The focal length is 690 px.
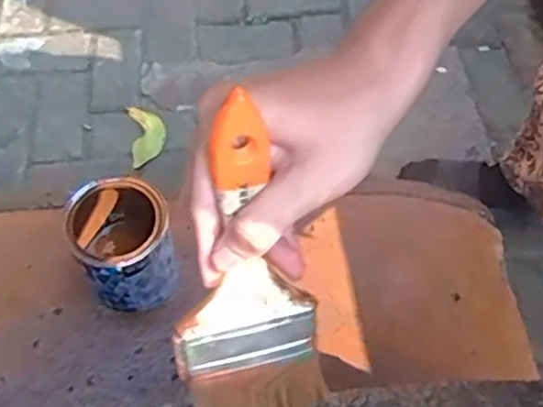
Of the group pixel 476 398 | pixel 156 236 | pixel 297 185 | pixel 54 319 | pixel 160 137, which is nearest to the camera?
pixel 297 185

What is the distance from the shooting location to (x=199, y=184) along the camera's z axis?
0.309 metres

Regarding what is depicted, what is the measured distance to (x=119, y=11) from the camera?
59.52 inches

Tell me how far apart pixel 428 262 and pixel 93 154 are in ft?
2.445

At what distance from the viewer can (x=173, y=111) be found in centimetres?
137.6

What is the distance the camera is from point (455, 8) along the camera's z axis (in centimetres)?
32.1

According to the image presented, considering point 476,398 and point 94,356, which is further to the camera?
point 94,356

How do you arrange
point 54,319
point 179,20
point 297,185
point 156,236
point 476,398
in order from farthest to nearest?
point 179,20
point 54,319
point 156,236
point 476,398
point 297,185

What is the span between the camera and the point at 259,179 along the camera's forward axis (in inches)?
11.99

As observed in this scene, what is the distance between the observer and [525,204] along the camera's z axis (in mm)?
1172

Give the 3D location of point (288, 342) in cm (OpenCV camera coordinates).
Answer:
(0.9, 7.4, 36.6)

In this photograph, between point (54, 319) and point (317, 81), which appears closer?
point (317, 81)

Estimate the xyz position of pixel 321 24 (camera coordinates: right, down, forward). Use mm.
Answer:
(107, -386, 1489)

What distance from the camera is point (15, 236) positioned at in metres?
0.815

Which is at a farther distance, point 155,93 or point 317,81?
point 155,93

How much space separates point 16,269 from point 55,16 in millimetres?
873

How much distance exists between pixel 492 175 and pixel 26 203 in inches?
29.68

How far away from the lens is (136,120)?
1364mm

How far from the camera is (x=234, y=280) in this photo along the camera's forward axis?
33.3 centimetres

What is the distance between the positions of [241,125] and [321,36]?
4.034 ft

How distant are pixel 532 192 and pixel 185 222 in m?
0.551

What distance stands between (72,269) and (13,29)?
86.9 cm

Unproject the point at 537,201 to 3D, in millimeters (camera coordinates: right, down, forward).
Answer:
(409, -4, 1070)
